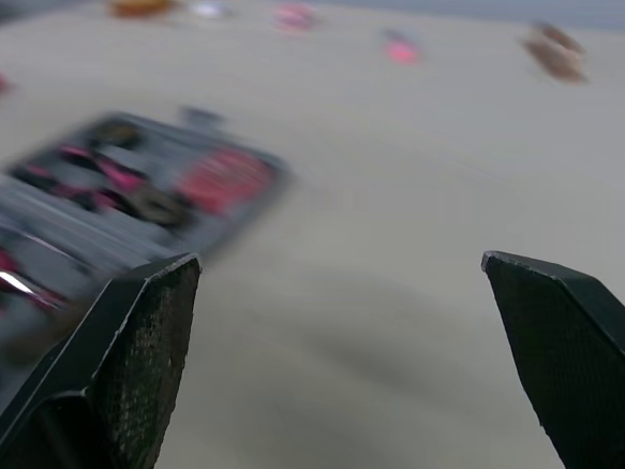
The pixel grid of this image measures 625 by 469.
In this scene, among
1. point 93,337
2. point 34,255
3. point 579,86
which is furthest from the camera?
point 579,86

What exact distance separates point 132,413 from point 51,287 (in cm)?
20.1

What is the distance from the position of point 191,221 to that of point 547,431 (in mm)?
227

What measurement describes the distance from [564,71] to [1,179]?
1.729 ft

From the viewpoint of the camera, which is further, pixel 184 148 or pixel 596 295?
pixel 184 148

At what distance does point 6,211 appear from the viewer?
0.271 meters

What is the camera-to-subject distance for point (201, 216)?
267 mm

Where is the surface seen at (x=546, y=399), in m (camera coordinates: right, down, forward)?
(0.043, 0.030, 0.077)

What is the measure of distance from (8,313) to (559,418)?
24.6 centimetres

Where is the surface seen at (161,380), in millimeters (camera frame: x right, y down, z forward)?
(-27, 26, 73)

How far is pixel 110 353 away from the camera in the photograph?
0.191ft

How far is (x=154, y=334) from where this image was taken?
7.2 centimetres

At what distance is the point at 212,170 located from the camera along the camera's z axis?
30.2 cm

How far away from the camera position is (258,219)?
10.72 inches

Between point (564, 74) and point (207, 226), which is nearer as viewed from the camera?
point (207, 226)

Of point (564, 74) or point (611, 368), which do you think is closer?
point (611, 368)

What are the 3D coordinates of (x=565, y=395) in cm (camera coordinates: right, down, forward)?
(4.3, 2.8, 7.1)

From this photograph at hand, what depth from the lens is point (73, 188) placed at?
0.288 m

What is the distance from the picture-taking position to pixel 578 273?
77mm

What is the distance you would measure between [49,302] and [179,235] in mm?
78

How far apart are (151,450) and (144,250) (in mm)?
189

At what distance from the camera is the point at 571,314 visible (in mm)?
69

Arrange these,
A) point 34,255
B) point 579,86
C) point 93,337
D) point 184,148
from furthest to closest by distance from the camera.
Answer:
1. point 579,86
2. point 184,148
3. point 34,255
4. point 93,337
